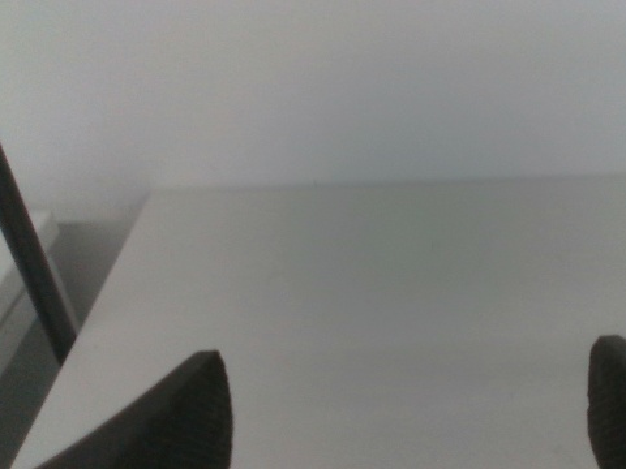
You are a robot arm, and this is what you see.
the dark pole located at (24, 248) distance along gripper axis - 28.5 centimetres
